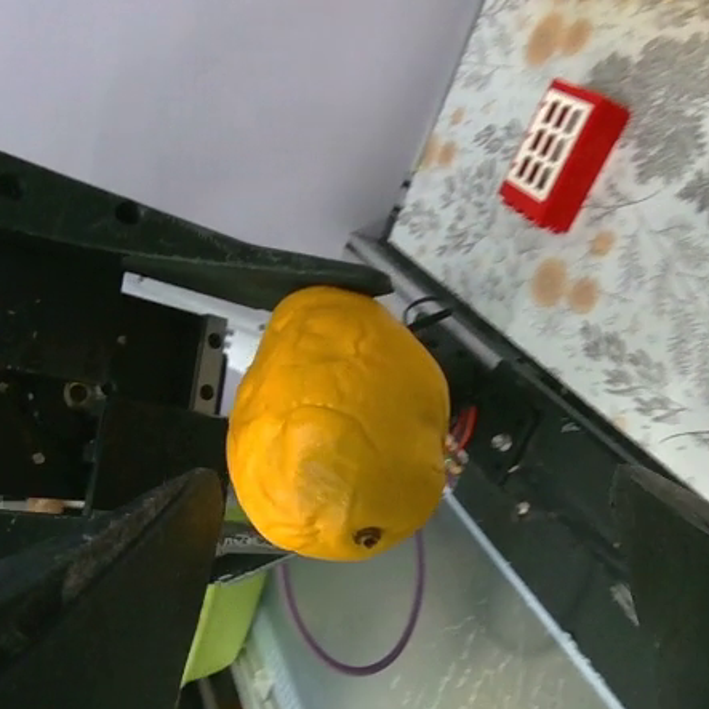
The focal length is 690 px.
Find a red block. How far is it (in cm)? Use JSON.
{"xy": [575, 128], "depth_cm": 49.3}
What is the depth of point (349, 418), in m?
0.165
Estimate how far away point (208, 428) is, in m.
0.250
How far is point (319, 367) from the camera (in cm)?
17.2
